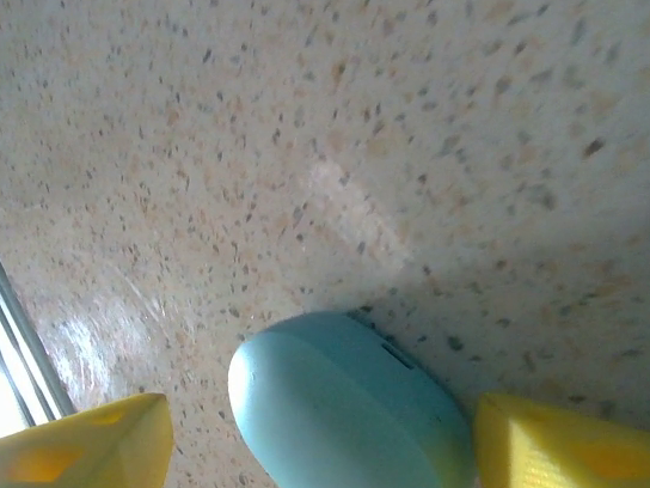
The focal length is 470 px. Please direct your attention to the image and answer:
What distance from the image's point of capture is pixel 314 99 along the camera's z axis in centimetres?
11.6

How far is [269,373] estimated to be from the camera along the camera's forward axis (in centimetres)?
9.6

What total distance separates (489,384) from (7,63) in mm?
242

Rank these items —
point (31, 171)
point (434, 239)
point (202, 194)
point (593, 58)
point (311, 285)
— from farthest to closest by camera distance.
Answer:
point (31, 171) > point (202, 194) > point (311, 285) > point (434, 239) > point (593, 58)

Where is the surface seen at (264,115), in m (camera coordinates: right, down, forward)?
(-0.016, -0.035, 0.126)

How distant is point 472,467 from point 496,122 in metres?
0.071

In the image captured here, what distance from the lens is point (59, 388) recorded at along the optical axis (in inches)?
9.30

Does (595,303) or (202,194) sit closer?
(595,303)

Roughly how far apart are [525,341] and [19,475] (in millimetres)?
91

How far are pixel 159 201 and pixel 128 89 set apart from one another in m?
0.041

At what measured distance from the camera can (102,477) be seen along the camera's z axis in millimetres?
65

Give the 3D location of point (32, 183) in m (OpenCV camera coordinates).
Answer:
(-0.138, -0.028, 0.215)

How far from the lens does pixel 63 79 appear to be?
184mm

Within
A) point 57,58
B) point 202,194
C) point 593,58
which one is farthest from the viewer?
point 57,58

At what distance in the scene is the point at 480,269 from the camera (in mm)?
99

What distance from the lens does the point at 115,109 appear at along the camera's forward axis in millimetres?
166

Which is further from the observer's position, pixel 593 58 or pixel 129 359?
pixel 129 359

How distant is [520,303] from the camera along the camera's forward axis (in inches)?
3.74

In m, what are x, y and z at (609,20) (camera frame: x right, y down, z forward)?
(0.048, -0.037, 0.079)

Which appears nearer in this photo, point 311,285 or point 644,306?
point 644,306

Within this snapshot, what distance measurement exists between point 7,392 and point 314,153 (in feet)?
0.916

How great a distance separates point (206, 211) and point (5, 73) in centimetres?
14.9

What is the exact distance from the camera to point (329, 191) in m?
0.118
